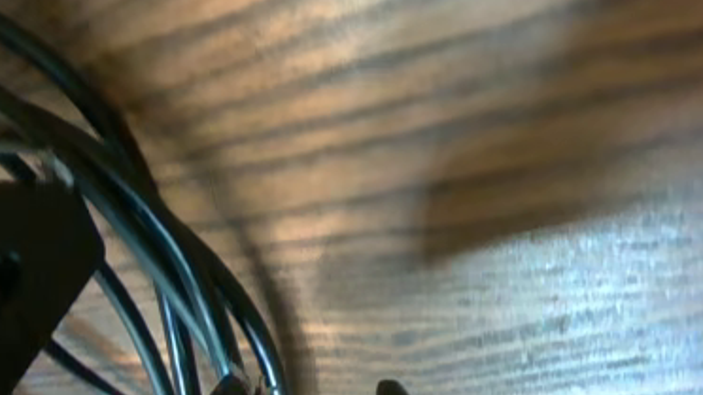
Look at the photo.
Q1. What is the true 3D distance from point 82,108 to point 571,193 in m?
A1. 0.088 meters

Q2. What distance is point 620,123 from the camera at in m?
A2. 0.086 meters

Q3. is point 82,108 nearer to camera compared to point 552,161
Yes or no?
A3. no

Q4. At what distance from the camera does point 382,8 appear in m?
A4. 0.089 meters

